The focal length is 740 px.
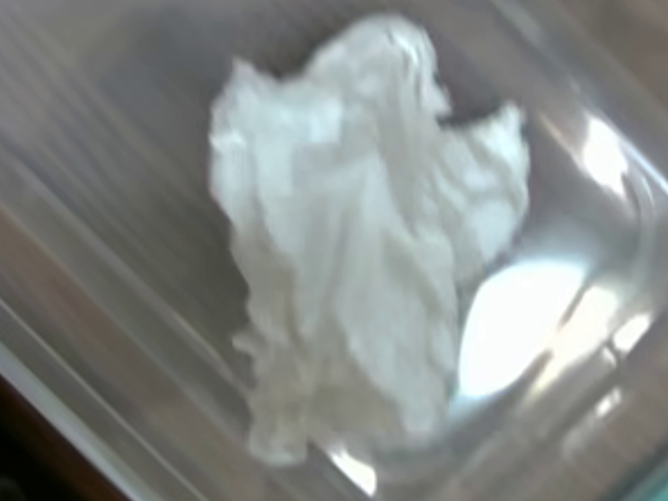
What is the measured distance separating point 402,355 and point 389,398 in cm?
1.4

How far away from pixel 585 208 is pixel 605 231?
0.44 inches

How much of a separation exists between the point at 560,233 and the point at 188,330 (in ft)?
0.466

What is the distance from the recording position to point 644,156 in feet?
0.857

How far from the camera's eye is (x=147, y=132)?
27.4 cm

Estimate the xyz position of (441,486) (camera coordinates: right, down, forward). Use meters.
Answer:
(0.040, 0.089, 0.272)

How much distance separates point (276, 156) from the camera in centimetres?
22.6

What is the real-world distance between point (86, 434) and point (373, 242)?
14.0 cm

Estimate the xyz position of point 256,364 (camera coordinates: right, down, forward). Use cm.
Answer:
(-2.5, 3.7, 24.2)

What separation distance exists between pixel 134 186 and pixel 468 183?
0.401 ft

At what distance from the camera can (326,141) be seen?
222 mm

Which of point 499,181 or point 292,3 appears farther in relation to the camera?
point 292,3

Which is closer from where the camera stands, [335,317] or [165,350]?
[335,317]

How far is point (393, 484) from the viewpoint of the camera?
272 mm

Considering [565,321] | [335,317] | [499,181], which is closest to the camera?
[335,317]

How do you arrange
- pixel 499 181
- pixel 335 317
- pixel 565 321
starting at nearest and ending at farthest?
pixel 335 317, pixel 499 181, pixel 565 321

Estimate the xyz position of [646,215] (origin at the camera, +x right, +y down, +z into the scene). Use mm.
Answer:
(115, -13, 263)

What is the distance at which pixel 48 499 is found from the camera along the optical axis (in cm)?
28.2

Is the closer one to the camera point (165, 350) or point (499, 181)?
point (499, 181)

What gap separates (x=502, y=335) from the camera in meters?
0.268

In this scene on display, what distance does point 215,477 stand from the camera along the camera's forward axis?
27.9 cm

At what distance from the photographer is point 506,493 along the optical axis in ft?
0.892

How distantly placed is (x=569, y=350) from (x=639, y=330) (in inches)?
1.07
